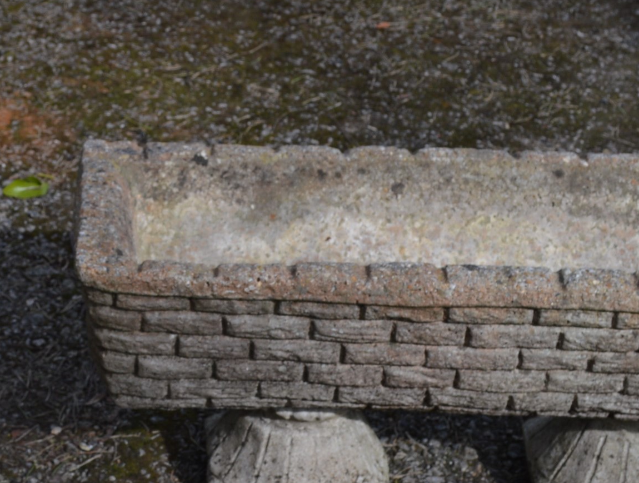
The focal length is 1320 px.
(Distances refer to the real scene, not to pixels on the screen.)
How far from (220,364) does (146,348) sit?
18cm

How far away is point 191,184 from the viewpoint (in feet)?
11.5

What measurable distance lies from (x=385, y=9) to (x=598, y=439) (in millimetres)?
2716

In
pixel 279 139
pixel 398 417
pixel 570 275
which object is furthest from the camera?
pixel 279 139

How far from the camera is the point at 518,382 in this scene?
3160 mm

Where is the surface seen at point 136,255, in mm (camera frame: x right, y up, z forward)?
(-457, -35, 3271)

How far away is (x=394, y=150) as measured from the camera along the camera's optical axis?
11.8 feet

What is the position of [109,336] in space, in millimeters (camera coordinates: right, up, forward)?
(-483, -219, 3021)

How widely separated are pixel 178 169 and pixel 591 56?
8.51ft

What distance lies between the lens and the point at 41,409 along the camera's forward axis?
369cm

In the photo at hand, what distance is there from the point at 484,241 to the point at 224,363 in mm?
928

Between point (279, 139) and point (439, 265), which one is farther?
point (279, 139)

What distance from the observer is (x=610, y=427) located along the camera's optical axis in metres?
3.48

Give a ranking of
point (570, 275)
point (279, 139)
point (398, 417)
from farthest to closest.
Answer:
point (279, 139) → point (398, 417) → point (570, 275)

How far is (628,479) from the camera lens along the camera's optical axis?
11.4 ft

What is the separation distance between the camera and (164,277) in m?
2.90

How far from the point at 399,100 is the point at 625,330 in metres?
2.22

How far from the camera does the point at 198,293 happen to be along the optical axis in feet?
9.59

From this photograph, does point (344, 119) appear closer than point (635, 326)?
No

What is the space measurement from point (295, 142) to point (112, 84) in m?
0.76

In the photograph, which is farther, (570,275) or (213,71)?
(213,71)

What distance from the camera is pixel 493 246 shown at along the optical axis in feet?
12.0

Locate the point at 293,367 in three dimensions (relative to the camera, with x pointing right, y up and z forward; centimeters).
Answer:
(-6, -30, 311)
